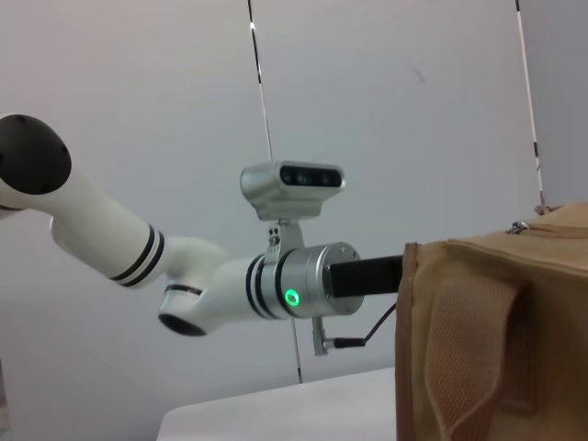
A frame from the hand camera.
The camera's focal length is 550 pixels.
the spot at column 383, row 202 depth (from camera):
812 millimeters
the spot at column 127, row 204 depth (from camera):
771 millimeters
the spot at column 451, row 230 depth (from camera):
825 millimeters
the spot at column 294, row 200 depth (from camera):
483 millimeters
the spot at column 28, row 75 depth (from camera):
748 millimeters
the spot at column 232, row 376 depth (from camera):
788 millimeters
